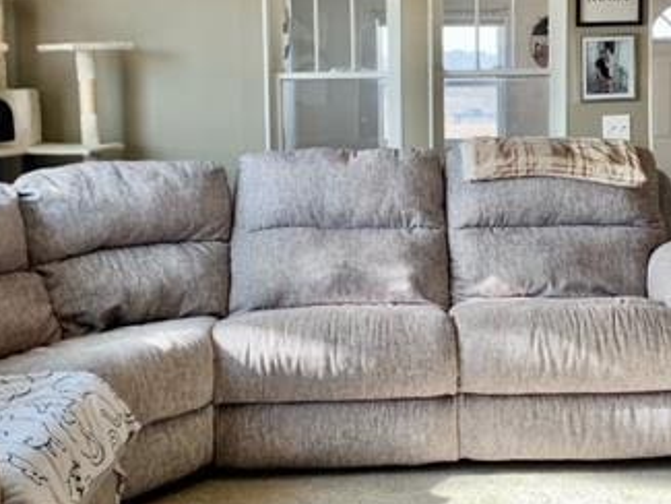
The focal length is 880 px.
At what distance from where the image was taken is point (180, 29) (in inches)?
166

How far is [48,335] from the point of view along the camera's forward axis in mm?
3064

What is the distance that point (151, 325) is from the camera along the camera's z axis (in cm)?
316

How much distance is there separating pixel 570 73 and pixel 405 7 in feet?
2.77

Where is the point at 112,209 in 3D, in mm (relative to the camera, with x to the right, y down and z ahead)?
(-832, -163, 3372)

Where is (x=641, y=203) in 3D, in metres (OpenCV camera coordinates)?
(1.22, -0.19, 3.46)

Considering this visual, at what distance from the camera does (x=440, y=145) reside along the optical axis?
4251 mm

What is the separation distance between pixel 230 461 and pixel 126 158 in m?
1.89

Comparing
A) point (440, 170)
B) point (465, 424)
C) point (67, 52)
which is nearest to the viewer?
point (465, 424)

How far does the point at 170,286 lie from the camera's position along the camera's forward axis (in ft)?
10.9

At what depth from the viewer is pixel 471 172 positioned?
351 centimetres

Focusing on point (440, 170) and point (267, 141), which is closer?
point (440, 170)

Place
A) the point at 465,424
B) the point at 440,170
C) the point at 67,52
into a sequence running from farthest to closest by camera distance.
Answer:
the point at 67,52
the point at 440,170
the point at 465,424

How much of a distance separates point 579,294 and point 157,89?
222 cm

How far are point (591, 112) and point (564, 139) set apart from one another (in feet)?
1.49

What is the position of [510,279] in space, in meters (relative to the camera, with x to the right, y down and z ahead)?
(0.67, 0.10, 3.35)

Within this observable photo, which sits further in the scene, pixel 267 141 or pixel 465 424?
pixel 267 141

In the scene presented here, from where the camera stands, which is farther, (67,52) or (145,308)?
(67,52)

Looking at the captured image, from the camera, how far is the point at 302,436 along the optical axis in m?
2.96

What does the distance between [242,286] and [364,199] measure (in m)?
0.58

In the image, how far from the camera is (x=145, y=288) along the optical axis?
10.8 feet

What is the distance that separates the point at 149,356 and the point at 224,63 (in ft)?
6.20

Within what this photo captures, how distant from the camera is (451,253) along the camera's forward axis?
11.4ft
